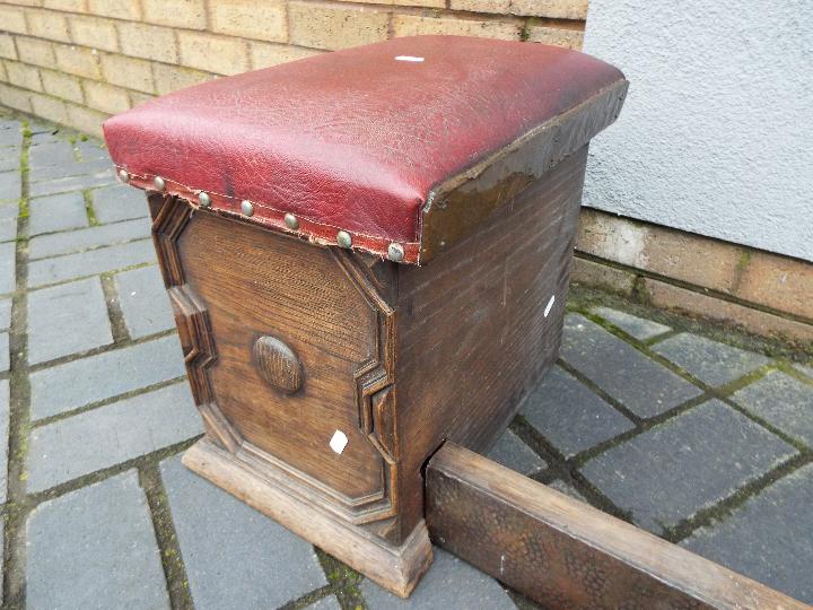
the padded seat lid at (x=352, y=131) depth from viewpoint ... 23.0 inches
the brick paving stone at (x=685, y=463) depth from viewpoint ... 34.1 inches
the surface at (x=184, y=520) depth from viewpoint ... 31.3 inches
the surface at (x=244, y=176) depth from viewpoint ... 23.9 inches
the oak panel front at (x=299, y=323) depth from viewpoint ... 27.1 inches
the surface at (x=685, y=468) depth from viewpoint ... 33.9 inches
